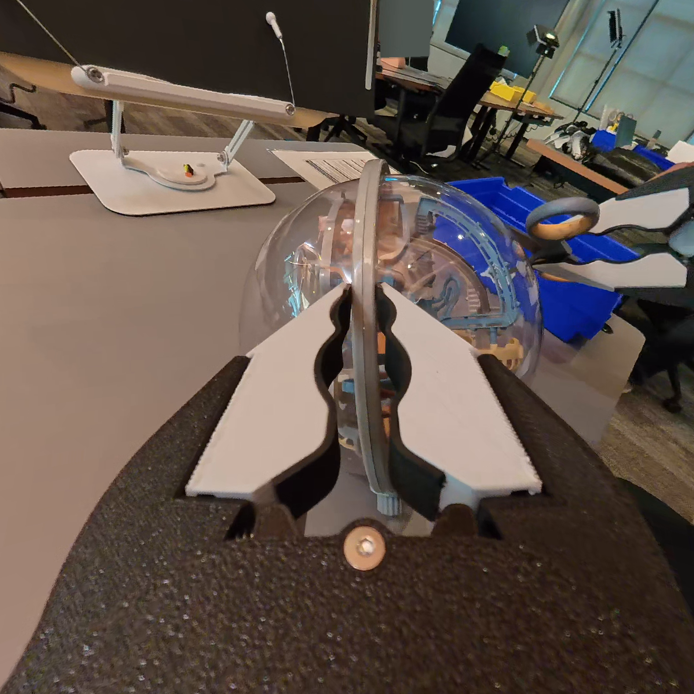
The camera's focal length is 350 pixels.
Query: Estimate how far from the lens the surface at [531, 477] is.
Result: The surface at [531, 477] appears at a camera distance of 66 mm.
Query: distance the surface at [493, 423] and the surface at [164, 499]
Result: The 3D distance between the surface at [493, 423] and the surface at [164, 499] comes to 65 mm.
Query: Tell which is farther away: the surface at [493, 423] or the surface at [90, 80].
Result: When the surface at [493, 423] and the surface at [90, 80] are compared by camera distance, the farther is the surface at [90, 80].
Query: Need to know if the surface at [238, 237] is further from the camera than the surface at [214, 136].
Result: no
